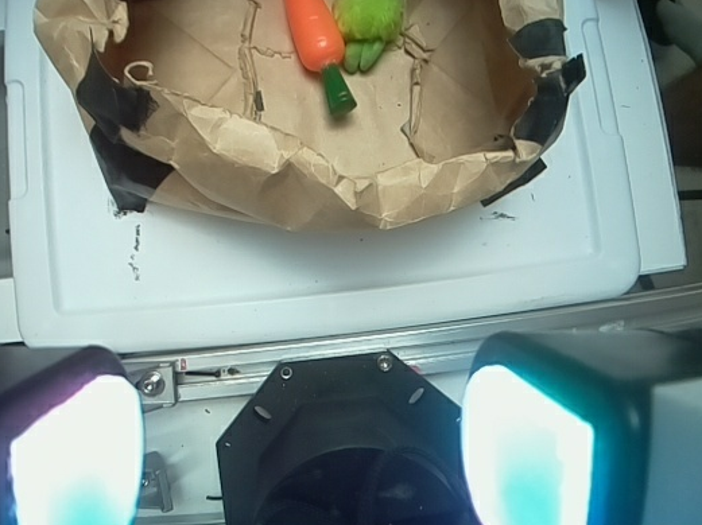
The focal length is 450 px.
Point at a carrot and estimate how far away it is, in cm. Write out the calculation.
Pixel: (317, 41)
Edge pixels: (293, 38), (334, 21)
Size in the image = √((334 - 293)² + (38 - 21)²) = 44 px
Real size ≈ 2.8 cm
Distance = focal length · real size / size in the image = 450 · 2.8 / 44 = 28.6 cm
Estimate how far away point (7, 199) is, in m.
0.29
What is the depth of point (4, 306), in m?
0.28
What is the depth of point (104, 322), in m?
0.28
